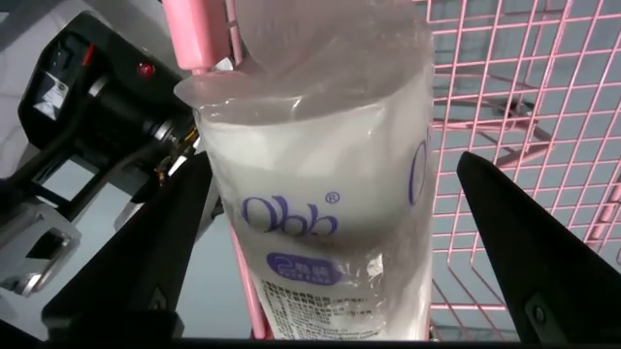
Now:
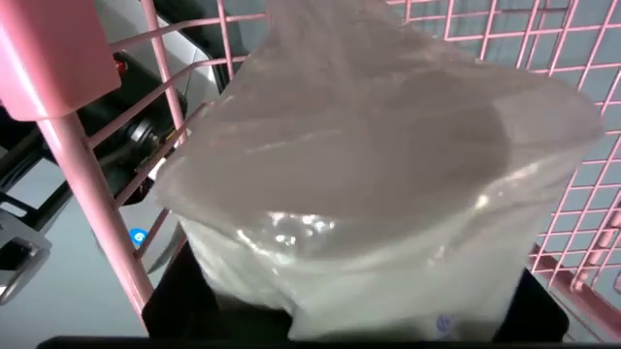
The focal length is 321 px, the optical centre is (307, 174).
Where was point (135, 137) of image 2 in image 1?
[158, 136]
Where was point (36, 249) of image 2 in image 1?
[68, 239]
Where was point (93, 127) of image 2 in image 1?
[120, 127]
